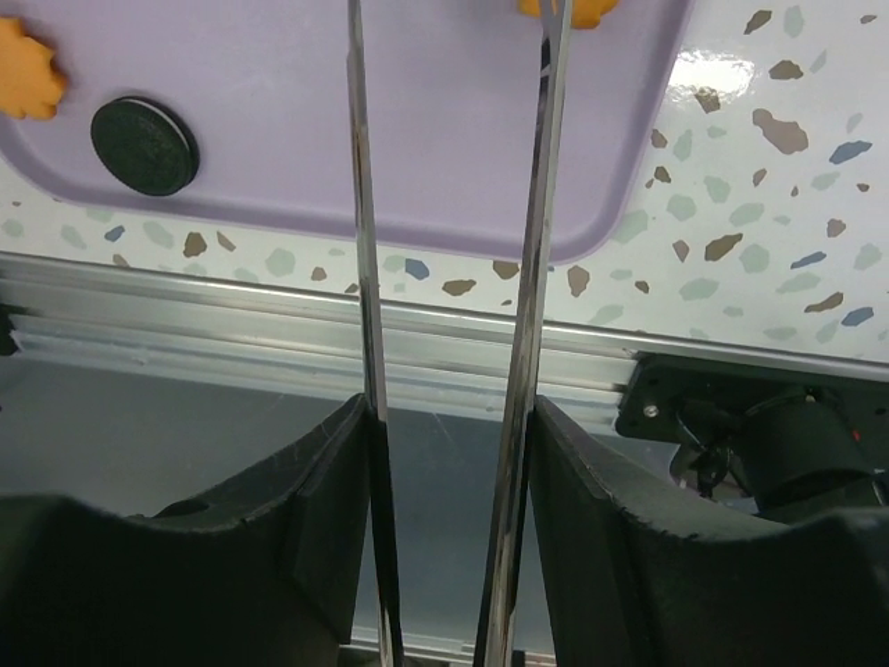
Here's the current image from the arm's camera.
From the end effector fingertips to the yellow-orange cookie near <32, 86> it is 245 mm.
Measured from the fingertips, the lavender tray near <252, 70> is 187 mm away.
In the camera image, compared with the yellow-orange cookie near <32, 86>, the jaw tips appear lower.
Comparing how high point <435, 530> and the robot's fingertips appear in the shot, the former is lower.
